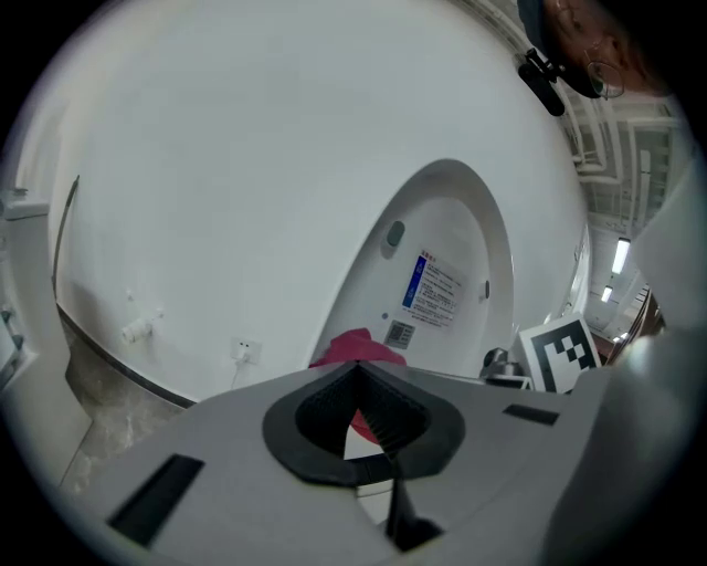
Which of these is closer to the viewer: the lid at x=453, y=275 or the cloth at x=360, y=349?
the cloth
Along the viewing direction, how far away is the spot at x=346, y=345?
0.172 metres
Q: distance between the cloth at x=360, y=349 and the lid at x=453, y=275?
0.220 metres
